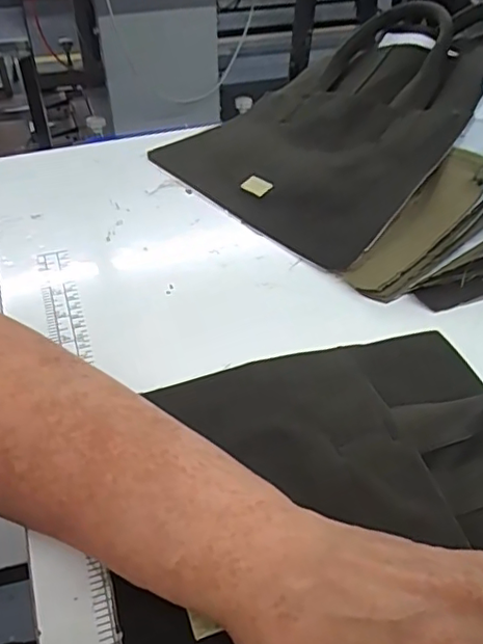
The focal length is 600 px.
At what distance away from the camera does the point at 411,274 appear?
0.40 metres

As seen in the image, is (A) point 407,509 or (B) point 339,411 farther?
(B) point 339,411

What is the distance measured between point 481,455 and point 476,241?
6.65 inches

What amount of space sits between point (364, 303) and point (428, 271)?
0.05 metres

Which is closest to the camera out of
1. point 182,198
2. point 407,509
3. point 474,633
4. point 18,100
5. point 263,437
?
point 474,633

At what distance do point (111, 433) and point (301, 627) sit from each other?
0.10 metres

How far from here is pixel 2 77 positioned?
240.0 centimetres

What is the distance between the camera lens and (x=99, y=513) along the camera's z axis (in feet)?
0.75

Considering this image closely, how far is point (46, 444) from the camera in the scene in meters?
0.24

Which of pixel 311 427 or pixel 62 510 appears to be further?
pixel 311 427

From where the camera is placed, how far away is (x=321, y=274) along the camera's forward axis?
427mm

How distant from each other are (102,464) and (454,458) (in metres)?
0.18

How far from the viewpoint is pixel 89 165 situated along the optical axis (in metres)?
0.55

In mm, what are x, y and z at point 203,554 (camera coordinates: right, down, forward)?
(-14, 85, 219)

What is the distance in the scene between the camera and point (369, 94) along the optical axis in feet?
1.73

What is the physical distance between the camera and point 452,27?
52.3cm

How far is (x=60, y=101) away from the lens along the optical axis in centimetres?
236.0

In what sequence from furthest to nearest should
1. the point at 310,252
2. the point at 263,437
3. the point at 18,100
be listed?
the point at 18,100, the point at 310,252, the point at 263,437

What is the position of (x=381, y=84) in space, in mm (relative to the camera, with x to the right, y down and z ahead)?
(122, -205, 529)

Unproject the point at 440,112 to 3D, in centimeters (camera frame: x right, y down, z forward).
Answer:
(15.2, -15.9, 46.4)

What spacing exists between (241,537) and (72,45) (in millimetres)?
2821

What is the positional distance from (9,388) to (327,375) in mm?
175
